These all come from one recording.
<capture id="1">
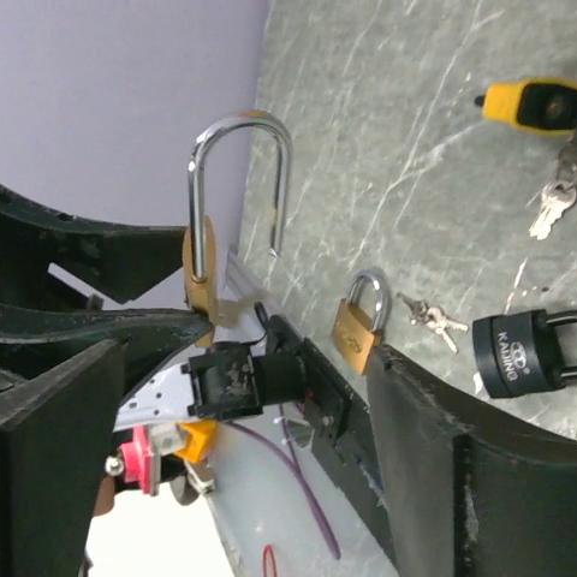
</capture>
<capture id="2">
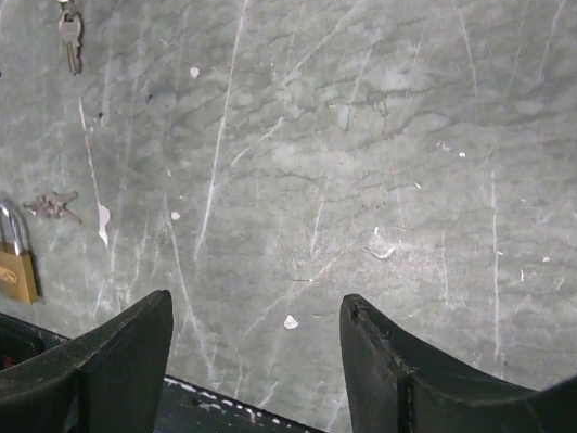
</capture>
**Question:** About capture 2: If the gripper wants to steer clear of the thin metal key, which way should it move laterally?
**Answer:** right

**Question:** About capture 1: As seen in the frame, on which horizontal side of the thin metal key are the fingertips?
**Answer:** left

